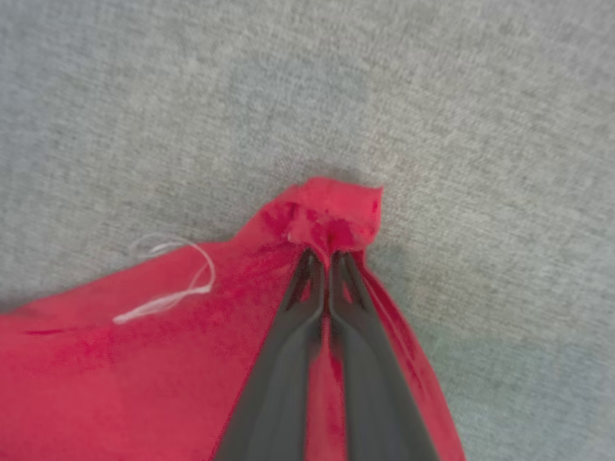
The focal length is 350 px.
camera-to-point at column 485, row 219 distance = 91 mm
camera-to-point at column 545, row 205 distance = 89 mm
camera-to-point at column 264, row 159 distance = 90 mm
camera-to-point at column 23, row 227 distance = 99 mm
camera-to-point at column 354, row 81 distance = 85 mm
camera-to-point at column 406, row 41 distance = 83 mm
